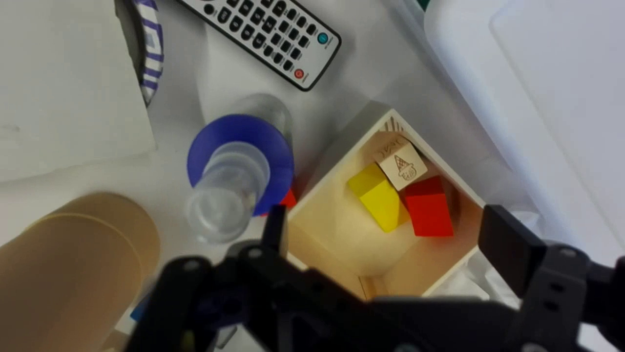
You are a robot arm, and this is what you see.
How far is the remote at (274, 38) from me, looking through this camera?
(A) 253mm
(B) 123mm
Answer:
(A) 253mm
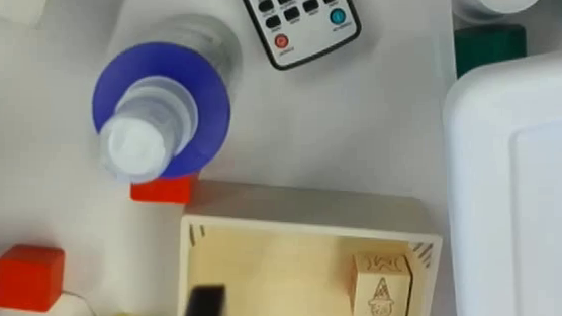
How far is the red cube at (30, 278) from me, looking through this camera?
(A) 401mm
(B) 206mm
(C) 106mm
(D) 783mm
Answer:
(A) 401mm
